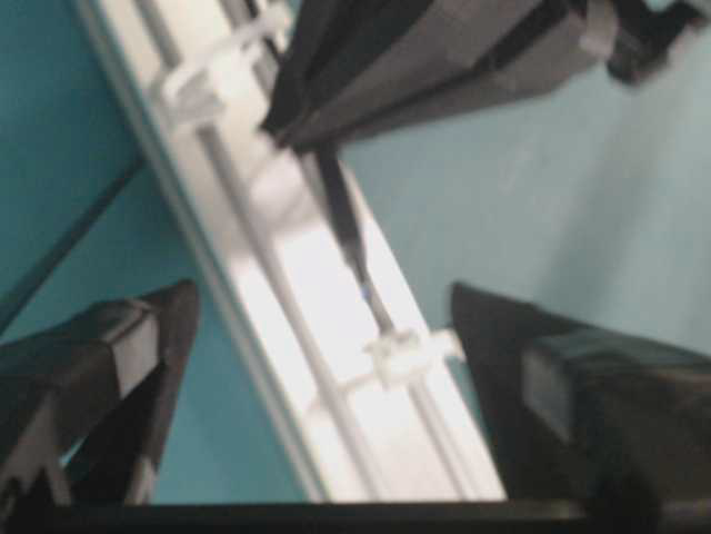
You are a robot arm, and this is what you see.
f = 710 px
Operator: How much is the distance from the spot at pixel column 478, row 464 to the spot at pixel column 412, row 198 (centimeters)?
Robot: ~11.2 centimeters
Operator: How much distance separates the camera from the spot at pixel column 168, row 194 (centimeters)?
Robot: ~24.7 centimeters
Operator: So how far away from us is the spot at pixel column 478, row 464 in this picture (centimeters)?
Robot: ~24.6 centimeters
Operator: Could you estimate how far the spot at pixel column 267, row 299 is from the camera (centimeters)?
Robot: ~23.2 centimeters
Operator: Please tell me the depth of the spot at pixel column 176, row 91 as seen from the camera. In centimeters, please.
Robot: ~22.8 centimeters
